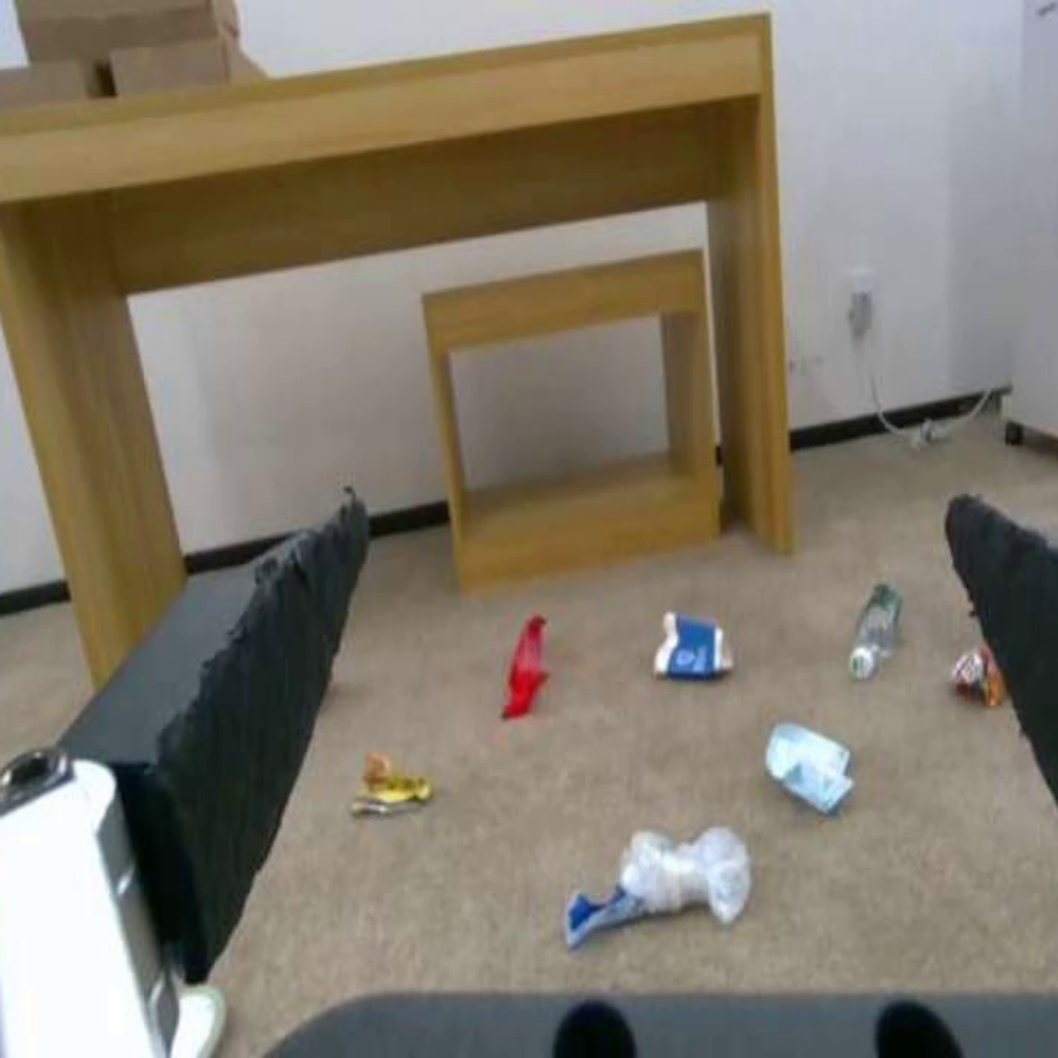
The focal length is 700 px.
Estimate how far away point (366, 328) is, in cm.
182.4
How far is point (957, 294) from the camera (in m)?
2.05
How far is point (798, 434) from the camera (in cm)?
204.6
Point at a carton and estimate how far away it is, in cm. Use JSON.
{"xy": [694, 645], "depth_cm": 108.4}
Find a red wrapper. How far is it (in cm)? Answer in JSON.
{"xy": [526, 667], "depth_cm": 112.9}
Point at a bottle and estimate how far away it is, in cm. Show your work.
Location: (873, 632)
Endpoints: (863, 680), (888, 585)
Size in the image = sqrt((888 - 863)**2 + (680 - 585)**2) = 98 px
Physical size ~ 14.7 cm
Distance from the camera = focal length * physical size / size in the image = 700 * 14.7 / 98 = 105.0 cm
